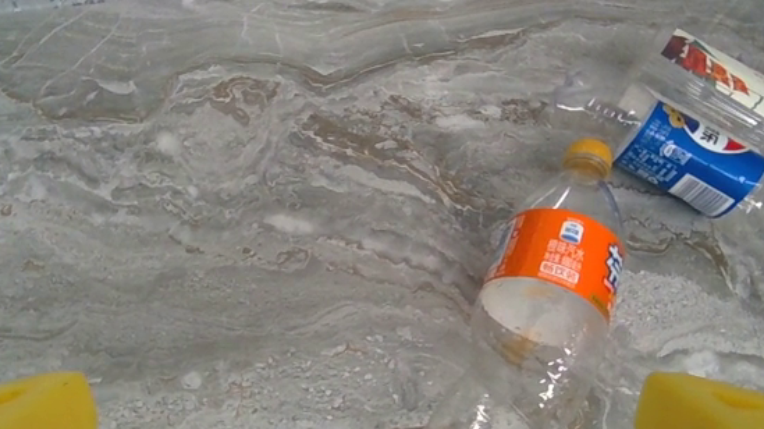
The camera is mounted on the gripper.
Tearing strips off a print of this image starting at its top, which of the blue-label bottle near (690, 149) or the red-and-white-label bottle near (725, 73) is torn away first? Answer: the red-and-white-label bottle
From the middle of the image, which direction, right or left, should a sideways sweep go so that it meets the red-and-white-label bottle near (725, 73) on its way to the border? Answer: right
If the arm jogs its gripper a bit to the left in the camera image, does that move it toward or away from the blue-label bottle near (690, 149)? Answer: away from
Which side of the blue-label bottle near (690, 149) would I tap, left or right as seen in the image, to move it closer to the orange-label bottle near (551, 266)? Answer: right
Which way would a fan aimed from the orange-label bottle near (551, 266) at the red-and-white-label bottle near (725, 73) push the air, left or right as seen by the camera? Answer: right
